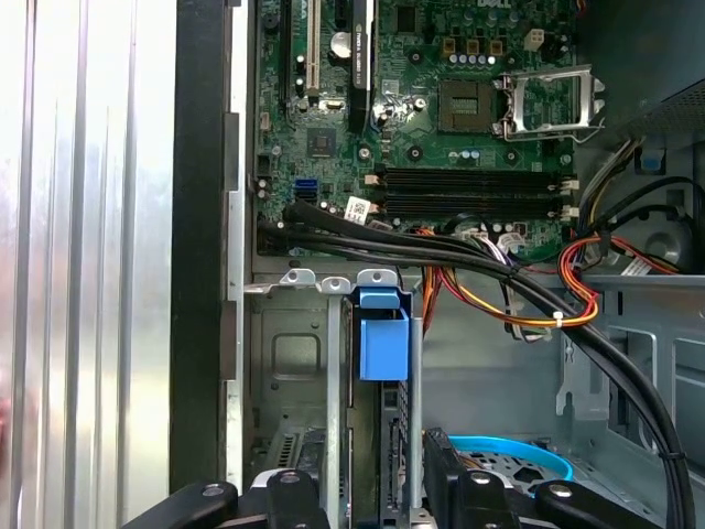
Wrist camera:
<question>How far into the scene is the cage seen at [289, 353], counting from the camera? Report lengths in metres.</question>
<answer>roughly 0.338 metres</answer>
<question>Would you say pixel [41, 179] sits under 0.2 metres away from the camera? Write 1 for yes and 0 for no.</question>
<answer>0</answer>
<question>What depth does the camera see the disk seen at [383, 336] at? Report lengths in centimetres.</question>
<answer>roughly 18.8 centimetres</answer>
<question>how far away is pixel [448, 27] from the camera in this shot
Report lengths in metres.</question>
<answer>roughly 0.335 metres</answer>
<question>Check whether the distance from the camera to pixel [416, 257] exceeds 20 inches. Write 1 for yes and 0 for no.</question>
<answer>0</answer>
